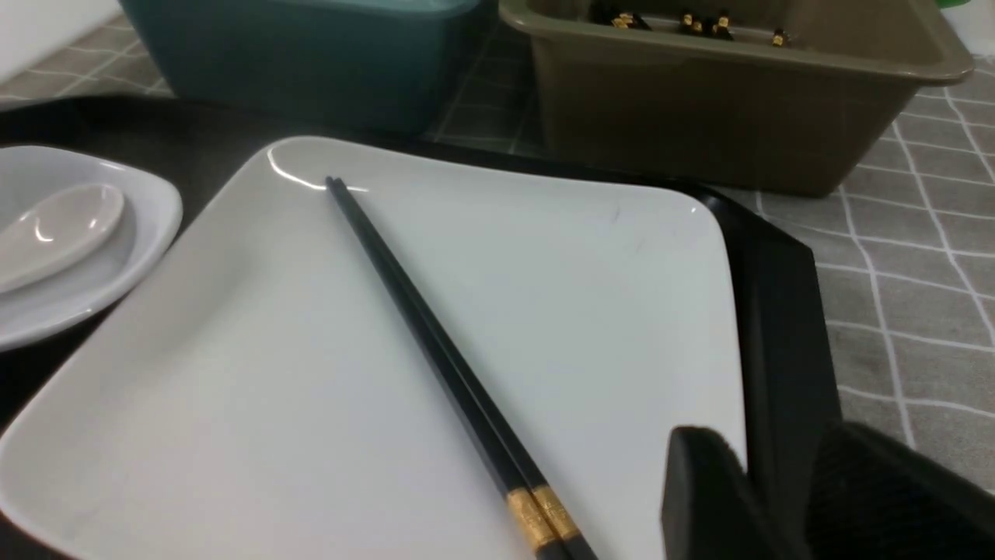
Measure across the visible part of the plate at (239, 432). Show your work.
Real span ≈ 25.2 cm
Edges: (80, 348), (738, 348)
Apparent span = 738 - 80 = 658 px
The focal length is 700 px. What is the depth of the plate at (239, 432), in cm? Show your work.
Depth = focal length × real span / apparent span = 700 × 25.2 / 658 = 26.8 cm
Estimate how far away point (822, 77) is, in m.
0.35
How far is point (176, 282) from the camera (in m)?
0.30
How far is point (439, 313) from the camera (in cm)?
31.4
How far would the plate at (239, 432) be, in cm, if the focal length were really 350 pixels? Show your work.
Depth = focal length × real span / apparent span = 350 × 25.2 / 658 = 13.4 cm
